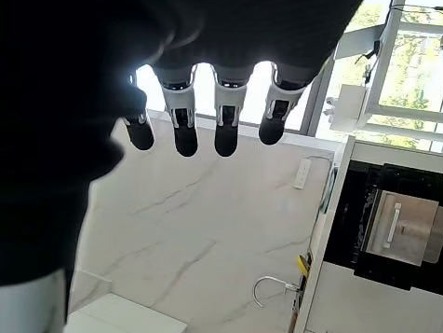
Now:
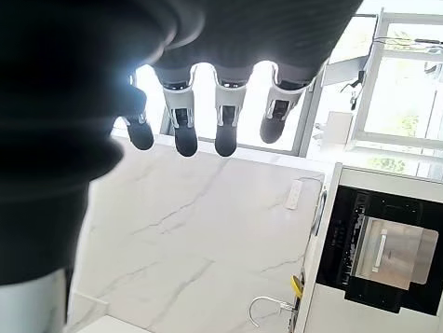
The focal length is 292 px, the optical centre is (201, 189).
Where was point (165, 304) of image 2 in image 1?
[169, 283]
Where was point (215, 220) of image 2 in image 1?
[220, 200]
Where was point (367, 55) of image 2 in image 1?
[383, 24]
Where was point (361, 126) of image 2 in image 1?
[375, 99]
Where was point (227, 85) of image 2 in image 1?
on the gripper
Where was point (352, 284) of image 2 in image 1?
[362, 259]
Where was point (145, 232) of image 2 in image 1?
[149, 212]
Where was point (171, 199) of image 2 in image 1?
[176, 178]
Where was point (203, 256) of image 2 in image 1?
[207, 236]
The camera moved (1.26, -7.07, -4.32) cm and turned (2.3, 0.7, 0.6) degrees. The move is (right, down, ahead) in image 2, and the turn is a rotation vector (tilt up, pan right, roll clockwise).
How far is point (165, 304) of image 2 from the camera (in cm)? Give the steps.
Match in image 1: (169, 283)
Lens distortion: small
With the camera's turn undone = (169, 283) rotated by (-2.3, -0.7, -0.6) degrees = (166, 297)
Shift in y = 297 − 304 = -7 px, too small to triangulate
Depth by eye ≈ 238.3 cm
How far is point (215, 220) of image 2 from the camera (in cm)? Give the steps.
Match in image 1: (220, 200)
Lens distortion: small
With the camera's turn undone = (220, 200) rotated by (-2.3, -0.7, -0.6) degrees = (217, 212)
Shift in y = 212 − 220 = -8 px, too small to triangulate
Depth by eye ≈ 229.6 cm
